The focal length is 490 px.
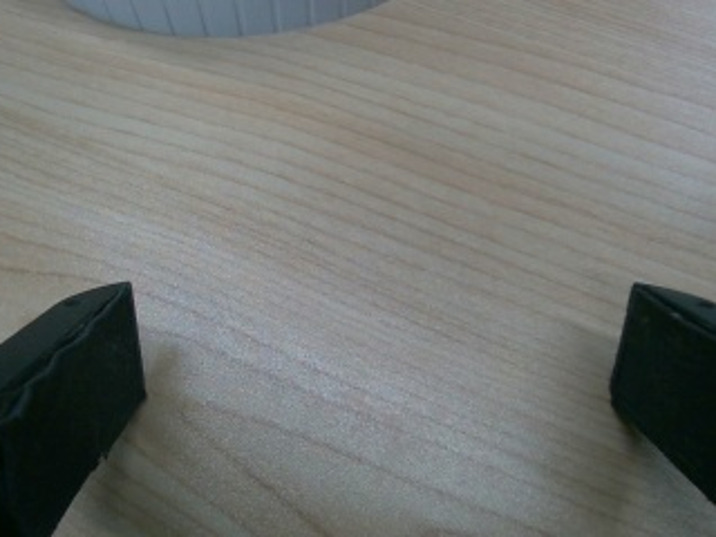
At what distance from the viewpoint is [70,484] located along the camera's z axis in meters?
0.06

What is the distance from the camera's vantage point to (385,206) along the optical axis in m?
0.12

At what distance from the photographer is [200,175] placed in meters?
0.12

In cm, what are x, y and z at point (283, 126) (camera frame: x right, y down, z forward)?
(-2.0, -3.7, 12.5)

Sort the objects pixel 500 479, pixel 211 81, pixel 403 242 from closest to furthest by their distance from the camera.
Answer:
pixel 500 479 → pixel 403 242 → pixel 211 81

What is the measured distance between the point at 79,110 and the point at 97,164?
0.02 m

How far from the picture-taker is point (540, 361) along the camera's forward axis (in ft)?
0.33

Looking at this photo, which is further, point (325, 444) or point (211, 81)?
point (211, 81)

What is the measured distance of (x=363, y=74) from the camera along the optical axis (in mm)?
134

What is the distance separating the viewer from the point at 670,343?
74 millimetres

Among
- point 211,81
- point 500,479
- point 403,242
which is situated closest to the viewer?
point 500,479

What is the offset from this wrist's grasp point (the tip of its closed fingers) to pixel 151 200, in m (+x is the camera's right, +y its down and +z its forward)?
(-0.052, -0.023, 0.000)

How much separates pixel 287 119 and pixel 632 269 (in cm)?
8.9

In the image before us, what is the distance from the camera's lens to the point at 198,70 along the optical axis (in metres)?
0.13

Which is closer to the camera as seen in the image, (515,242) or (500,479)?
(500,479)

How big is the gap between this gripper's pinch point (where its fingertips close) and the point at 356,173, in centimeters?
3.0

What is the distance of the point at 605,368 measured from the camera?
99mm

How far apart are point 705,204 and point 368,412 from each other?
94 mm

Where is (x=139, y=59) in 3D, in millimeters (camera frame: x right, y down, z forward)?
(-62, -60, 135)

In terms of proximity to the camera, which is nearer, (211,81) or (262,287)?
(262,287)

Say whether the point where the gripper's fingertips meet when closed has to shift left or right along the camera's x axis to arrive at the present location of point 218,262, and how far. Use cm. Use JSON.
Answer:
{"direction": "left", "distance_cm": 3.4}

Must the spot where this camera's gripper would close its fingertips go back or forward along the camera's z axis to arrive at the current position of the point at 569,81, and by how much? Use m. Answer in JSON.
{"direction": "forward", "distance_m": 0.023}

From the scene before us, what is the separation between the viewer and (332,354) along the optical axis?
9.8cm

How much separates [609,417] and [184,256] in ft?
0.30

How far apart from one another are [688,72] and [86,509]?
17.8cm

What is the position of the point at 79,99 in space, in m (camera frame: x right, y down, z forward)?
(-0.075, -0.046, 0.127)

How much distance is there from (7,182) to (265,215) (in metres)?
0.07
